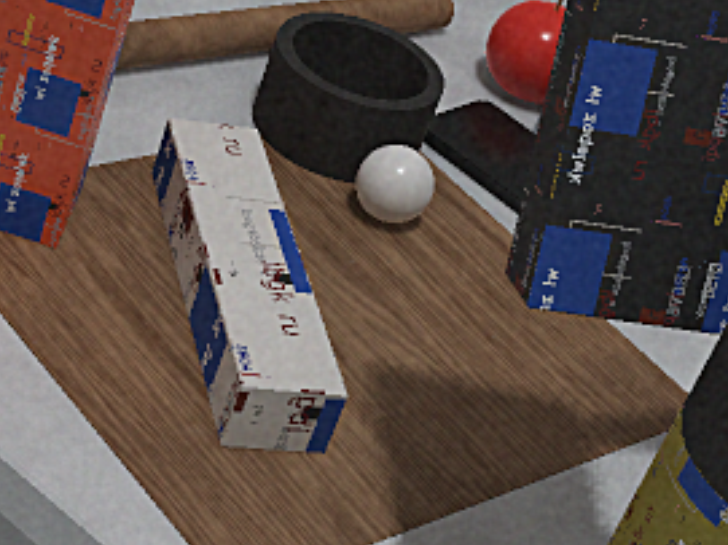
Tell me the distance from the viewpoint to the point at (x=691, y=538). 619 mm
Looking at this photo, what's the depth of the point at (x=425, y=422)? 842 mm
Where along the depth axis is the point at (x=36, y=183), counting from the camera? 838 mm
